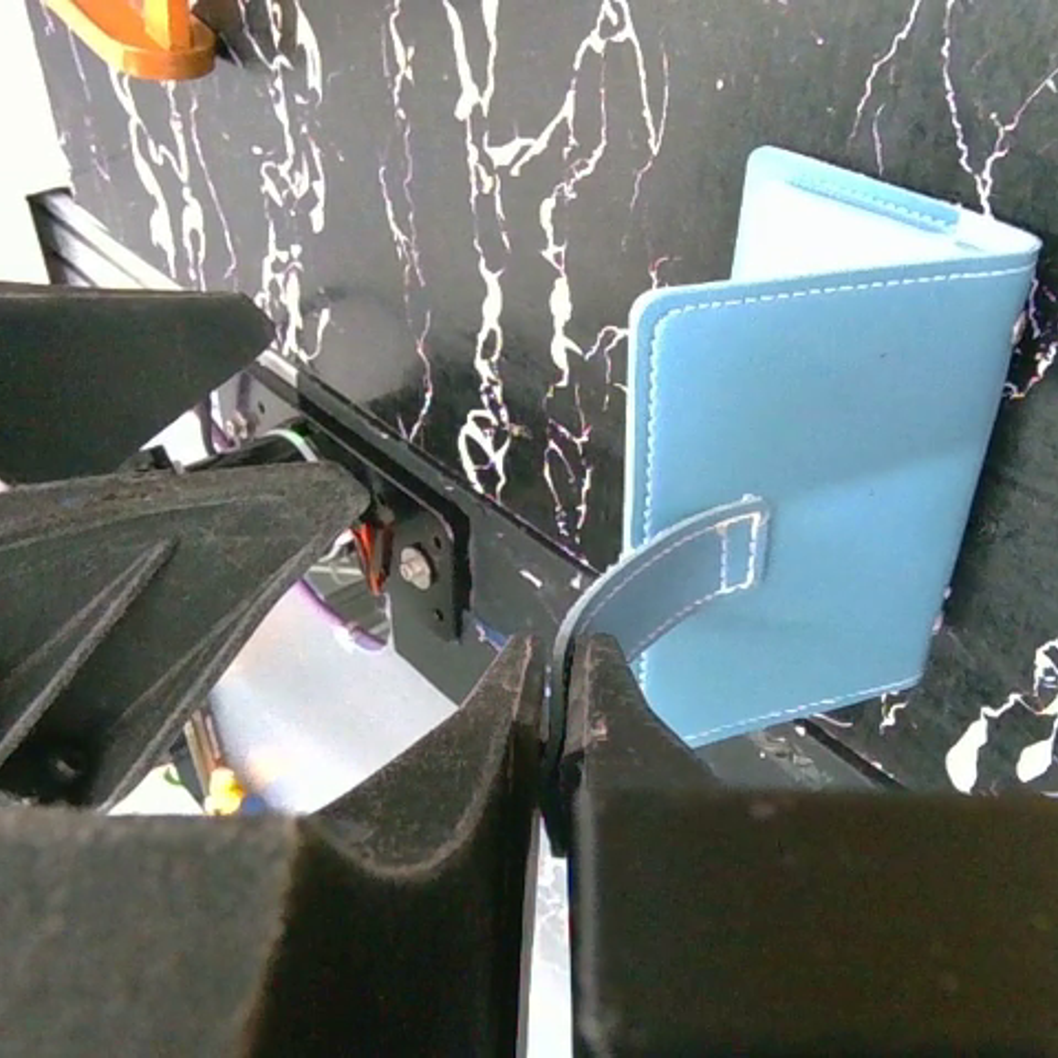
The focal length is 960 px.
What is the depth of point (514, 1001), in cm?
7.3
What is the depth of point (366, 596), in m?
0.480
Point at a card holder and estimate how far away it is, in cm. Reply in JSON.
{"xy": [818, 364], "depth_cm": 17.5}
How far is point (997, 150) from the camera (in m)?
0.186
